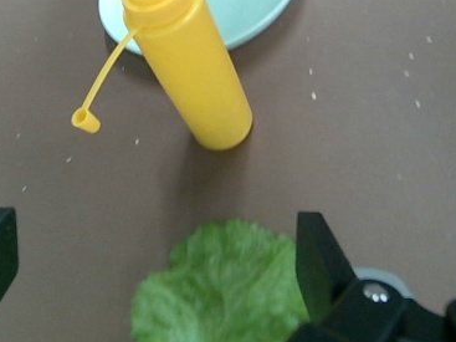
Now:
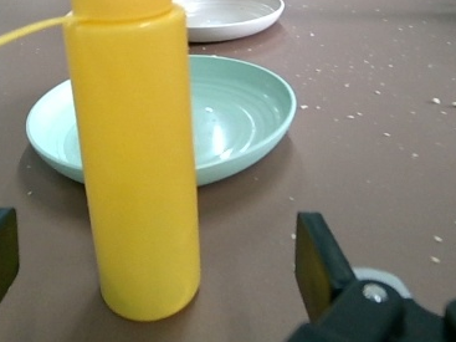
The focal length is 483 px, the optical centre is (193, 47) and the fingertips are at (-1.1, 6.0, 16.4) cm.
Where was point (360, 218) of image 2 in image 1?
[358, 47]
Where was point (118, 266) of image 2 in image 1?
[201, 130]
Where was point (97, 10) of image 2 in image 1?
[148, 22]
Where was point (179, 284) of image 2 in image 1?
[239, 128]
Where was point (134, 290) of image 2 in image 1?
[213, 137]
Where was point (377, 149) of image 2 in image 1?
out of view
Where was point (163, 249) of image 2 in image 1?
[225, 117]
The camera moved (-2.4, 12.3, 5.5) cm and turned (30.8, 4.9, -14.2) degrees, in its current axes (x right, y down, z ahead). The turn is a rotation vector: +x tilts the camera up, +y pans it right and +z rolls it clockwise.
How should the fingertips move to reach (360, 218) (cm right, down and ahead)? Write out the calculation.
Same point in image 1: (358, 47)
Lens distortion: small
Without the rotation = (358, 47) rotated by (-30.8, -4.9, 14.2) degrees = (297, 374)
Shift in y = 374 - 218 = 156 px
Pixels from centre = 374 - 47 = 327 px
Depth = (focal length * move down - pixels from centre * move ahead) / shift = (483 * 12.3 - 327 * 5.5) / 156 = (5940.9 - 1798.5) / 156 = 4142.4 / 156 = 26.6 cm
Right of the camera: about 9.3 cm
Down from the camera: about 9.5 cm
From the fingertips = (right, down, depth) - fingertips = (9.3, 9.5, 26.6) - (-1.1, 6.0, 16.4) = (10.4, 3.5, 10.2) cm
Would closing now pinch that exact spot? no
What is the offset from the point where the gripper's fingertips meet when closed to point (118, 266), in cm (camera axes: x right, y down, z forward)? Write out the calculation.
Same point in image 1: (201, 130)
Lens distortion: small
Without the rotation = (201, 130) rotated by (-30.8, -4.9, 14.2) degrees = (89, 451)
Shift in y = 451 - 266 = 185 px
Pixels from centre = 451 - 47 = 404 px
Depth = (focal length * move down - pixels from centre * move ahead) / shift = (483 * 12.3 - 404 * 5.5) / 185 = (5940.9 - 2222) / 185 = 3718.9 / 185 = 20.1 cm
Right of the camera = (x - centre x) * depth / focal length = (118 - 193) * 20.1 / 483 = -3.1 cm
Down from the camera = (y - centre y) * depth / focal length = (266 - 47) * 20.1 / 483 = 9.1 cm
From the fingertips = (right, down, depth) - fingertips = (-3.1, 9.1, 20.1) - (-1.1, 6.0, 16.4) = (-2.0, 3.1, 3.7) cm
Would closing now pinch that exact spot? no
